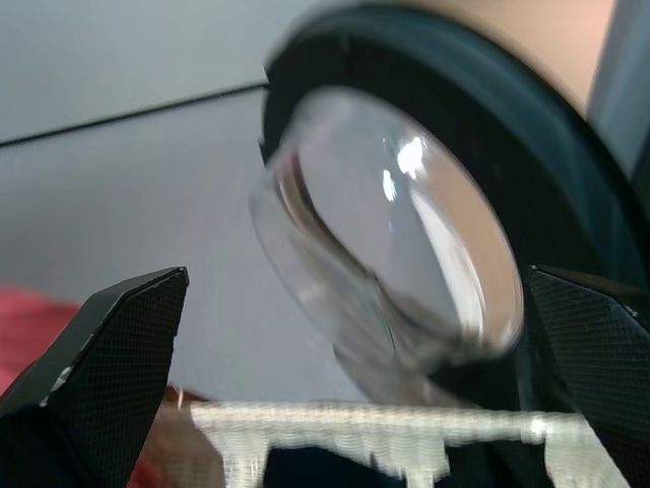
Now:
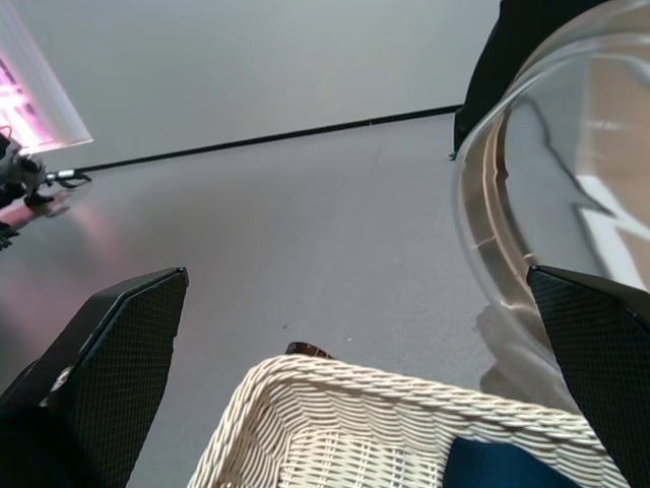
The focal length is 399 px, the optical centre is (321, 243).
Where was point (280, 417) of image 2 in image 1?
hidden
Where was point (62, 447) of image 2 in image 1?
on the gripper
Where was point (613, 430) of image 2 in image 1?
on the gripper
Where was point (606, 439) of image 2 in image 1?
on the gripper
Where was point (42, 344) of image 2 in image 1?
out of view
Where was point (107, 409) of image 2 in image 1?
on the gripper
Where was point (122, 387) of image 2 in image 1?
on the gripper
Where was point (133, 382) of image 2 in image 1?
on the gripper
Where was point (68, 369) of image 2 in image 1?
on the gripper
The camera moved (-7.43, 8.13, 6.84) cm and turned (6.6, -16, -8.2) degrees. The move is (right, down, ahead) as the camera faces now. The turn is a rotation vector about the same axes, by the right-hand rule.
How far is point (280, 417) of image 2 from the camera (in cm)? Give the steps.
In image 1: hidden, so can't triangulate
Estimated depth ~ 28.3 cm
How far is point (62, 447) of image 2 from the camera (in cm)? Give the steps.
In image 1: it moves with the camera, so can't triangulate
Estimated depth ~ 5.8 cm
